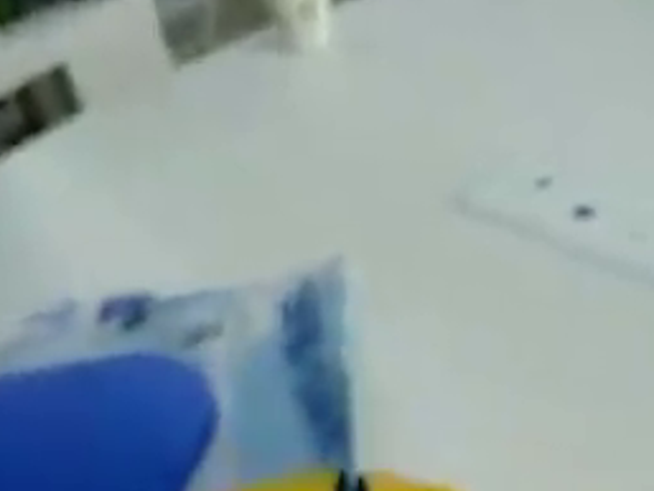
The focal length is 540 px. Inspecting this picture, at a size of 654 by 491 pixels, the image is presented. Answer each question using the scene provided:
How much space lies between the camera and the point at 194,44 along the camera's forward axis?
7.456 feet

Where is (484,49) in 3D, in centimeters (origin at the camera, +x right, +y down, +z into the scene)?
(14.0, -17.4, 44.4)

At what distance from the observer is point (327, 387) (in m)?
0.158

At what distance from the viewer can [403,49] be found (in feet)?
1.576

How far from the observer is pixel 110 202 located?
349 millimetres

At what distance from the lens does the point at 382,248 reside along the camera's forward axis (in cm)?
24.6

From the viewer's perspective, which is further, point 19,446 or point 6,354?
point 6,354

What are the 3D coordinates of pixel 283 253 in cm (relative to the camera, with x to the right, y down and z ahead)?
(-2.1, 0.4, 25.9)

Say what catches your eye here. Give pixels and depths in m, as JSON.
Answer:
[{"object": "wipes pack", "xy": [103, 441], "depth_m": 0.150}]

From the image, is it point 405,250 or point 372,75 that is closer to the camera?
point 405,250

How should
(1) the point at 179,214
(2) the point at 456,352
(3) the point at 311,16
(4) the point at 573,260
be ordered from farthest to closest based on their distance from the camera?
(3) the point at 311,16
(1) the point at 179,214
(4) the point at 573,260
(2) the point at 456,352

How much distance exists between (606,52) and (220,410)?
41.9 centimetres

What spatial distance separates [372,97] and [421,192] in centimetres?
14.6

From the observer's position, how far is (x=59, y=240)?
322 mm

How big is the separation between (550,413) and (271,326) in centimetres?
10.0

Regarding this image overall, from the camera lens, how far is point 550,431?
153mm

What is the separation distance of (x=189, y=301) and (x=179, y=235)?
92mm

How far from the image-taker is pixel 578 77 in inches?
14.24
